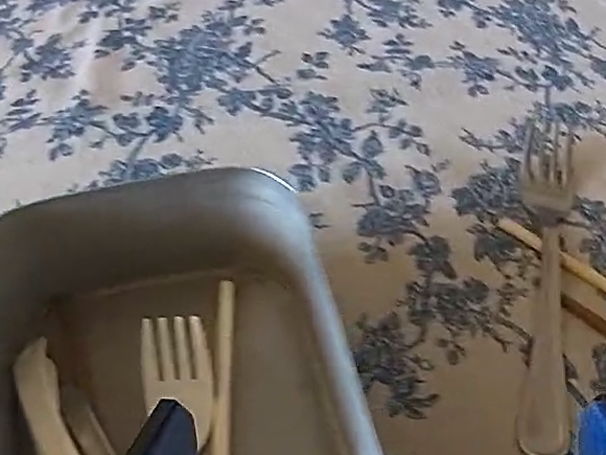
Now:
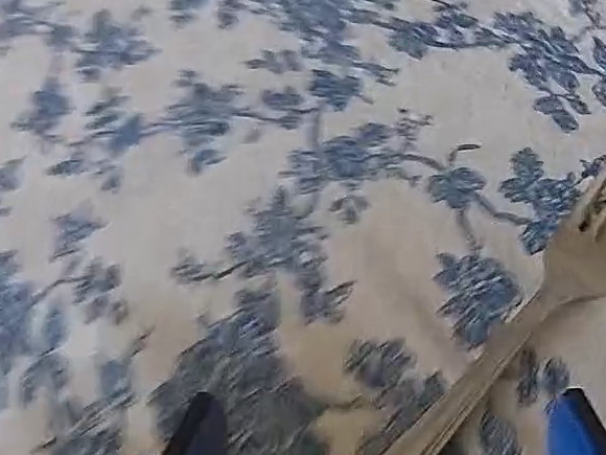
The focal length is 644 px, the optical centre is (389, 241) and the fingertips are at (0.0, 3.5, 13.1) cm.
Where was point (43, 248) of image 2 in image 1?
[361, 103]
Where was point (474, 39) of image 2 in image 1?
out of view
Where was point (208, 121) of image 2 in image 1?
[480, 71]
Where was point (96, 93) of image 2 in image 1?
[389, 34]
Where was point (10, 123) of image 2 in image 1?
[316, 31]
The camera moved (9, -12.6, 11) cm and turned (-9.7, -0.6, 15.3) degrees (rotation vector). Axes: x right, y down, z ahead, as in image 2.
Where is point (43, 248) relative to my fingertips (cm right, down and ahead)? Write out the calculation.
In image 1: (361, 103)
Lens distortion: too large to triangulate
Estimated depth ≈ 21.7 cm
Right of the camera ≈ -13.0 cm
Down from the camera ≈ 0.3 cm
Offset = (right, down, depth) − fingertips = (-13.0, 0.3, 21.7) − (0.0, 3.5, 13.1) = (-13.0, -3.2, 8.6) cm
Between the fingers? no
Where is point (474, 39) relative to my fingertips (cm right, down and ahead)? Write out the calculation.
In image 1: out of view, so can't triangulate
Estimated depth ≈ 25.2 cm
Right of the camera ≈ 3.5 cm
Down from the camera ≈ -8.2 cm
Offset = (right, down, depth) − fingertips = (3.5, -8.2, 25.2) − (0.0, 3.5, 13.1) = (3.5, -11.7, 12.1) cm
Between the fingers? no
